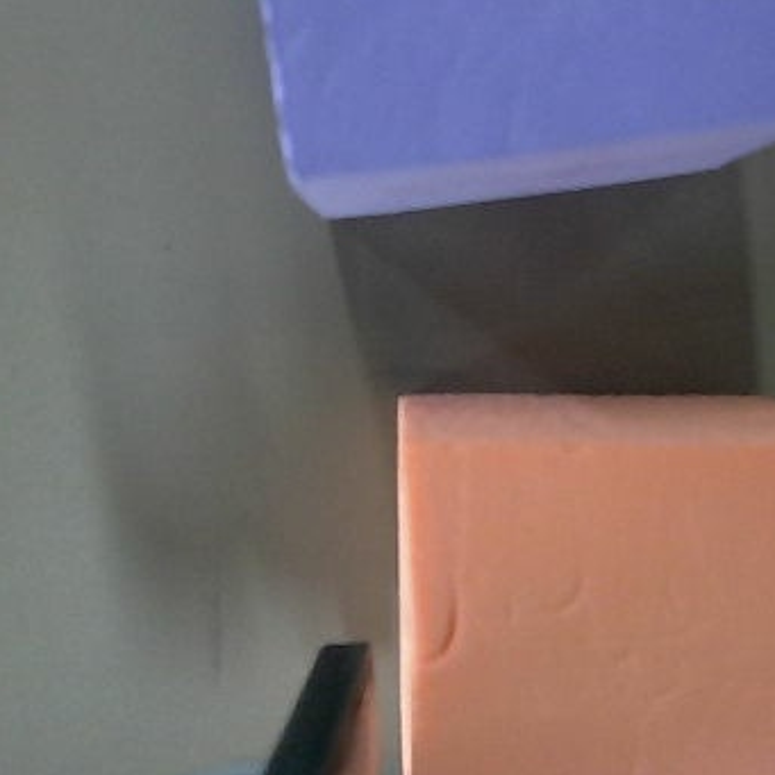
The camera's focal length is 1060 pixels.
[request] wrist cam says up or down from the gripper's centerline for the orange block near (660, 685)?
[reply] up
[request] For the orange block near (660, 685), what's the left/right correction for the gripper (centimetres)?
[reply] right by 0.3cm
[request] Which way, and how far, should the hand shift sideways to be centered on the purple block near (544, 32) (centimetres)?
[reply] left by 1.0cm
